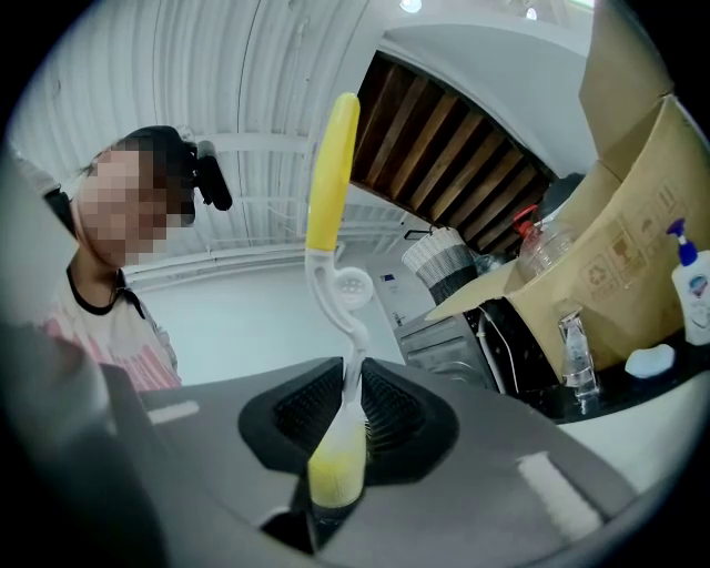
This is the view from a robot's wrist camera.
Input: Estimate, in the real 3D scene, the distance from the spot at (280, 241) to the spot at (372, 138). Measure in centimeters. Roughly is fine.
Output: 167
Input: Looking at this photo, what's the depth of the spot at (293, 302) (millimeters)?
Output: 2200
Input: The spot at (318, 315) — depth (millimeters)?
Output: 2244
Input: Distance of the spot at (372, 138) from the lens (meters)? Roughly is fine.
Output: 1.33
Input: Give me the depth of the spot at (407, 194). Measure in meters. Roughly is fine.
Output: 1.75
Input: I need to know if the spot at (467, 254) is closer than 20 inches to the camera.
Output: no
